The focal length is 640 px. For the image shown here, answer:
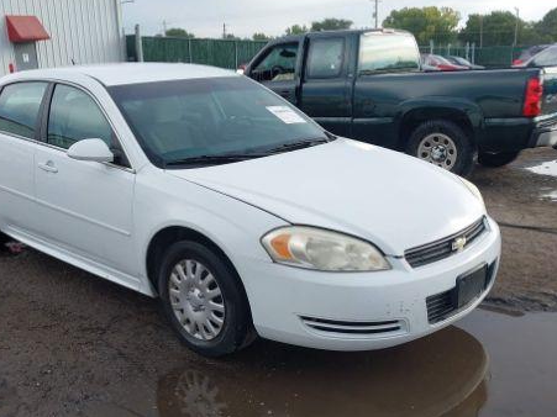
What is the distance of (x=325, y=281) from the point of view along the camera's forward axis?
3.06 m

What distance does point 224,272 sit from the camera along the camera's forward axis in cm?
335

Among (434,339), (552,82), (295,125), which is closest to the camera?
(434,339)

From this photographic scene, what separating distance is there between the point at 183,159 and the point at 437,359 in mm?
1891

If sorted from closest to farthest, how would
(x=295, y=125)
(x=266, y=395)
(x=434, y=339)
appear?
(x=266, y=395) < (x=434, y=339) < (x=295, y=125)

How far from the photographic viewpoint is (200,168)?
12.3 ft

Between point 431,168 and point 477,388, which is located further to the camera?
point 431,168

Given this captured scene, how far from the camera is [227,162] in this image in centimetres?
389

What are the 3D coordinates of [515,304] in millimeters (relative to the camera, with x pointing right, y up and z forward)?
(1600, -650, 4387)

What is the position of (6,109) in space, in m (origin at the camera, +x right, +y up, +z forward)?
(-2.17, 0.79, 5.06)

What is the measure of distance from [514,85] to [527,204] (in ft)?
4.26

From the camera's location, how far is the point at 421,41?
65.1 meters

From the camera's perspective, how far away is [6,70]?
23481 millimetres

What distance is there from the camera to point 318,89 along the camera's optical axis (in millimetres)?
8350

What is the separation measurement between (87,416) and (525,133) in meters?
5.86

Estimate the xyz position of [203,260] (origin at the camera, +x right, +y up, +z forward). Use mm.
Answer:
(-409, -285, 3444)

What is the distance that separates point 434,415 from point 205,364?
4.18 ft

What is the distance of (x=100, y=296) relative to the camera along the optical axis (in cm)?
457

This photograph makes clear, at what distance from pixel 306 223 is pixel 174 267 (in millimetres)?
906

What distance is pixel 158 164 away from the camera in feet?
12.4

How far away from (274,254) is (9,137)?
2.81 metres

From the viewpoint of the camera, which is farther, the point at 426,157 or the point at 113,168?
the point at 426,157

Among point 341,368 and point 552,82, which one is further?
point 552,82
